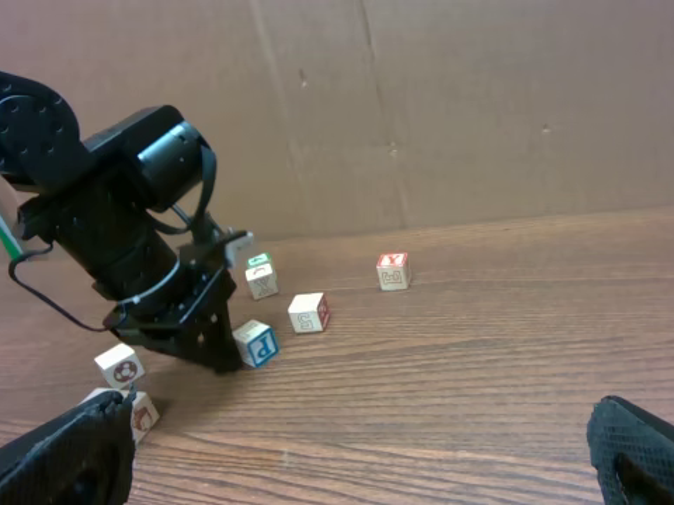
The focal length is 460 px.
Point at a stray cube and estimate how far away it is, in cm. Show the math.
Pixel: (309, 309)
Edges: (291, 317), (328, 308)
Apparent size = sqrt((328 - 291)^2 + (317 - 308)^2) = 38 px
Real size ≈ 3.8 cm
Distance from the camera = focal length * real size / apparent size = 460 * 3.8 / 38 = 46.0 cm
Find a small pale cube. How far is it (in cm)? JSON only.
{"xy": [118, 364], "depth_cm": 43.3}
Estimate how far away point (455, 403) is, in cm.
33.8
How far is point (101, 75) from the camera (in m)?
0.685
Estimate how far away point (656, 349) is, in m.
0.343
